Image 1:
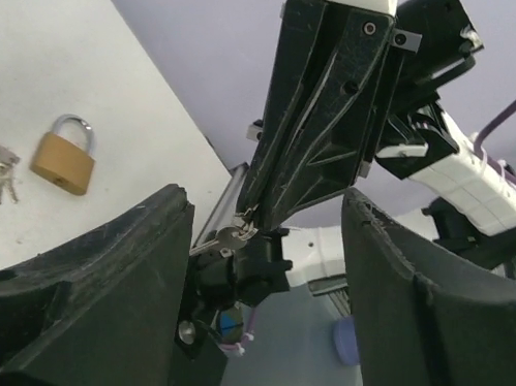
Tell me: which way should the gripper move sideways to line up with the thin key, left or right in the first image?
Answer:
left
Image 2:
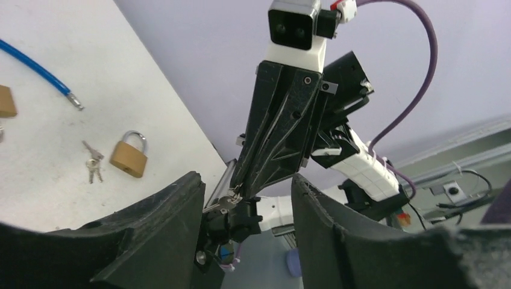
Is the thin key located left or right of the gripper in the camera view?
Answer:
left
